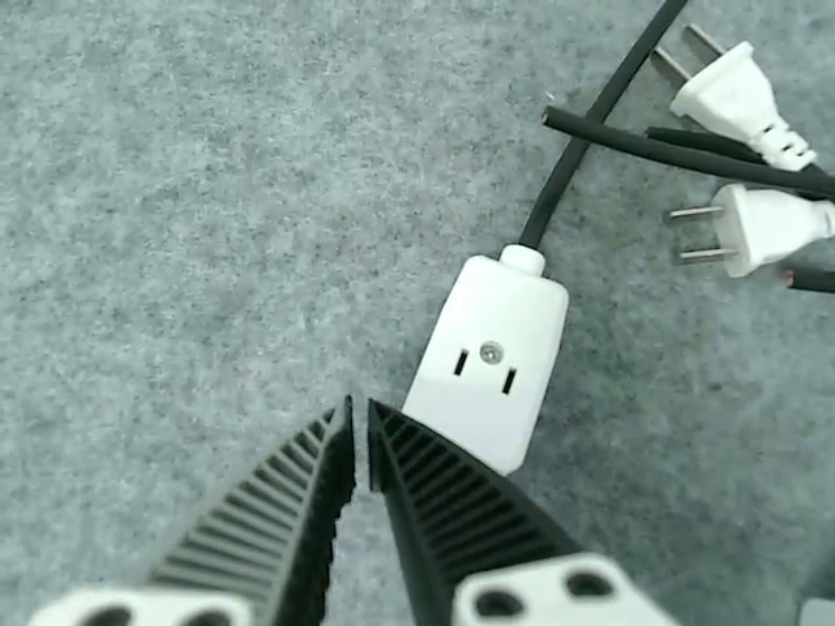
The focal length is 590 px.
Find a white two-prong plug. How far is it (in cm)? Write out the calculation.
Location: (763, 224)
Edges: (736, 184), (770, 262)
Span in pixels = √((770 - 736)² + (262 - 184)²) = 85 px
Actual span ≈ 2.2 cm
Depth = focal length · actual span / span in pixels = 590 · 2.2 / 85 = 15.3 cm
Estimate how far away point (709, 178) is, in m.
0.170
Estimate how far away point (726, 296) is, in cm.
16.3
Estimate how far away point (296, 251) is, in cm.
16.8
